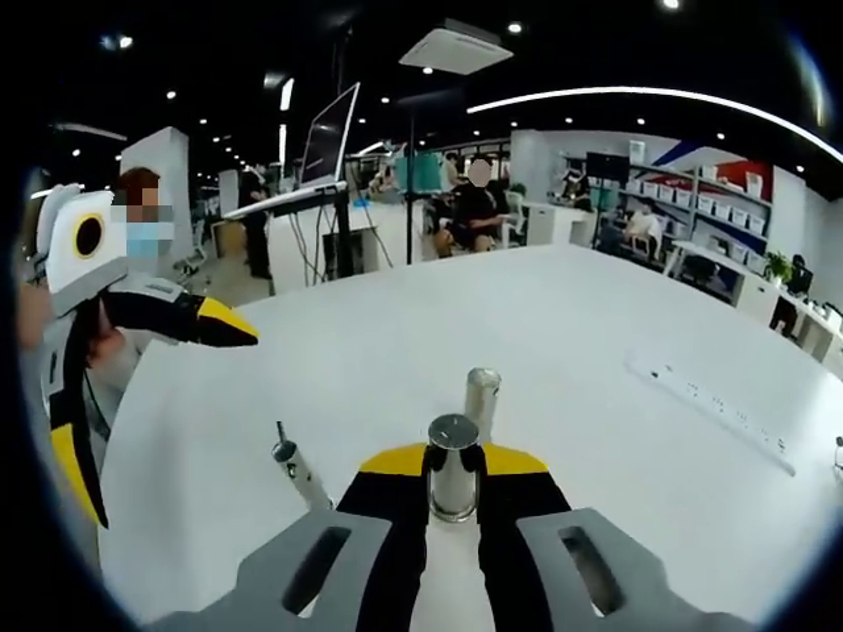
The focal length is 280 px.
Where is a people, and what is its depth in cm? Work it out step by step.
Location: (478, 217)
Edge pixels: (453, 203), (501, 223)
Apparent span = sqrt((501 - 453)^2 + (223 - 203)^2) = 52 px
True span: about 43.6 cm
Distance = focal length * true span / apparent span = 280 * 43.6 / 52 = 234.8 cm
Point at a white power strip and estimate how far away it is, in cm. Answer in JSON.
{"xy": [653, 371], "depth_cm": 25.2}
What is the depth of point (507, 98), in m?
3.576
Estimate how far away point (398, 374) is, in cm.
26.0
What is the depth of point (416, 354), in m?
0.291
